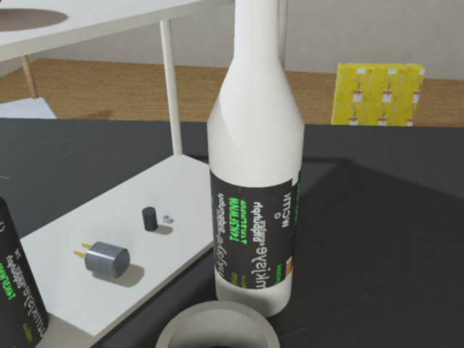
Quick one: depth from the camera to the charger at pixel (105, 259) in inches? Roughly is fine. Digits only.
16
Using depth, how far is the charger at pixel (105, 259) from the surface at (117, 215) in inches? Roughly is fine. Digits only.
4
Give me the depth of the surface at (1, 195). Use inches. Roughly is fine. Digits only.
23
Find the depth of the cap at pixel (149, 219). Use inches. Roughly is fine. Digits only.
19
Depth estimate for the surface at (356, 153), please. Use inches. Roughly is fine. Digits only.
26
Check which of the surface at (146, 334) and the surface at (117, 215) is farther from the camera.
surface at (117, 215)
